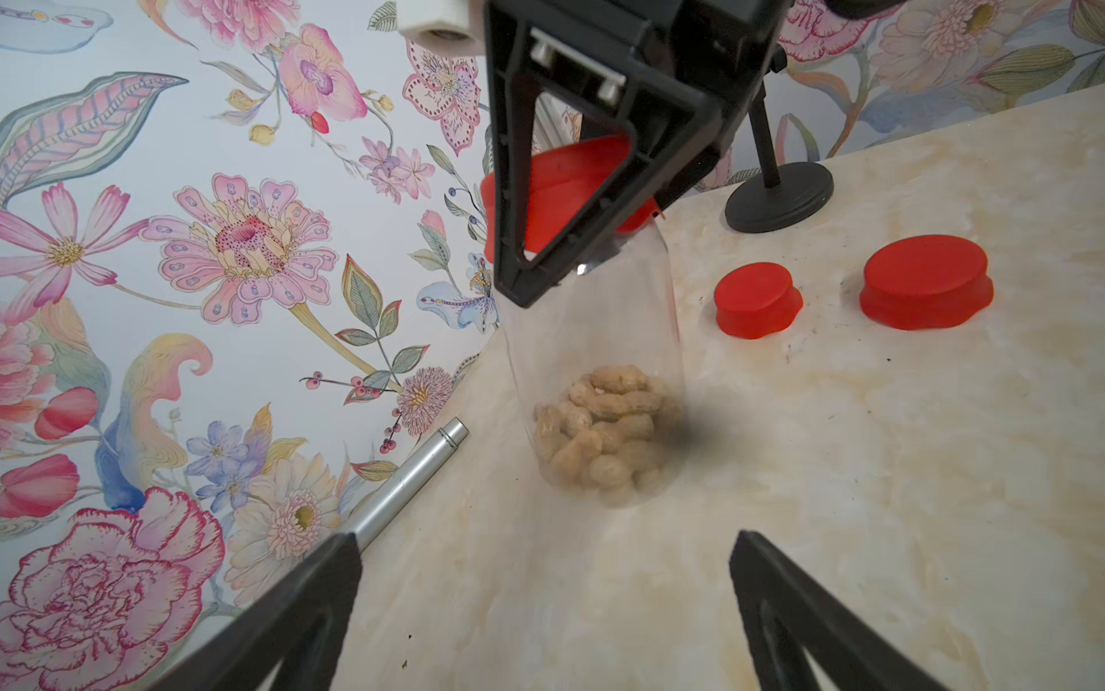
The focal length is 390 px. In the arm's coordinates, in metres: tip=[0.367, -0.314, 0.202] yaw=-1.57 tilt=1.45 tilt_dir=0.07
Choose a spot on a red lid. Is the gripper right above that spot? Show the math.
Red lid: at (926, 281)
Where the gripper would land: below the picture
Gap right in the picture ≈ 0.215 m
Gap up in the picture ≈ 0.196 m
Picture right, in the arm's axes = (cos(yaw), sin(yaw)) = (cos(-1.57), sin(-1.57)) = (0.001, -1.000)
Picture up, in the arm's axes = (-sin(yaw), cos(yaw)) = (1.000, 0.001)
Move = gap right × picture right + gap up × picture up = 0.215 × (0.001, -1.000) + 0.196 × (1.000, 0.001) = (0.196, -0.215) m
Target = tip + move = (0.367, -0.314) + (0.196, -0.215) = (0.563, -0.529) m
Distance to move = √(0.196² + (-0.215)²) = 0.291 m
Lined up (within 0.02 m)? 0.291 ≥ 0.02, so no
